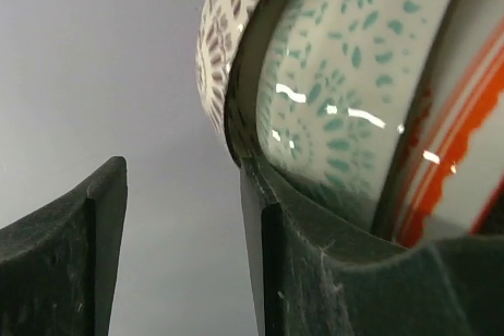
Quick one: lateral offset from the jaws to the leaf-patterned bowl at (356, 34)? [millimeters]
Right 43 mm

